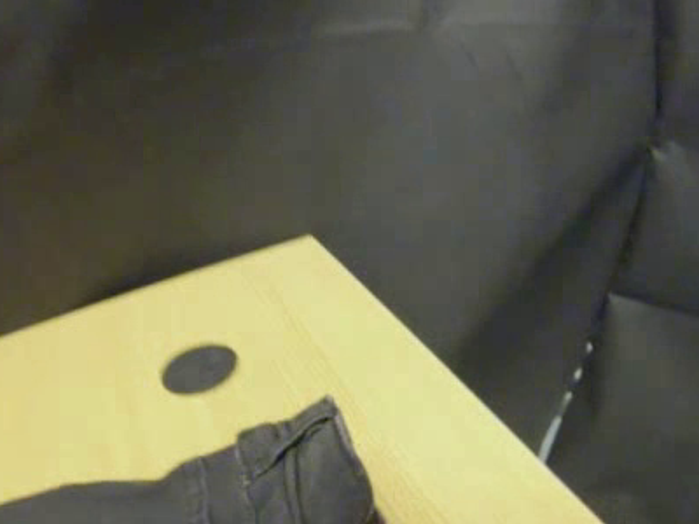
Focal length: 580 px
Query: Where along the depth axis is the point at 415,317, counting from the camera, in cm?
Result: about 57.7 cm
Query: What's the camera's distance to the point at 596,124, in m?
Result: about 0.547 m
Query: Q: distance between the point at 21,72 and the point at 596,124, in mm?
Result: about 539 mm
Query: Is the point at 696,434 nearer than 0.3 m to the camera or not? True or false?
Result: false
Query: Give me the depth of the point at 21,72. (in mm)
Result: about 334 mm
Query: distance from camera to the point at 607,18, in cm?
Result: about 49.7 cm
